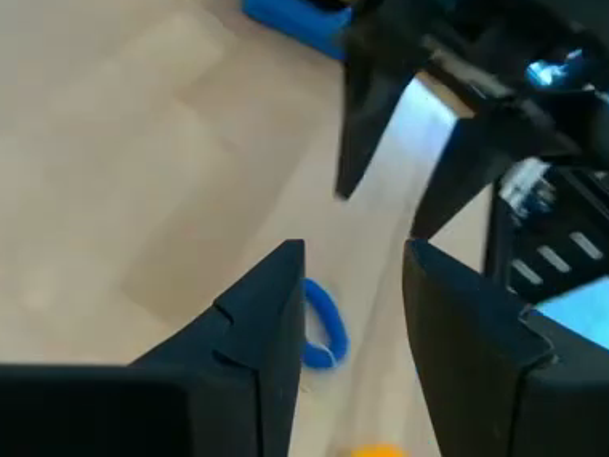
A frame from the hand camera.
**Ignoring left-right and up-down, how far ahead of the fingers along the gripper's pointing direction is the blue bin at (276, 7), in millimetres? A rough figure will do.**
355mm

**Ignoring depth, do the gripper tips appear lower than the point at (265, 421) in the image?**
no

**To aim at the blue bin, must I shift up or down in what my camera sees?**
up

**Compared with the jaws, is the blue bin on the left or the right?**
left

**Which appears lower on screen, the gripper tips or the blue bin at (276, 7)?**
the gripper tips

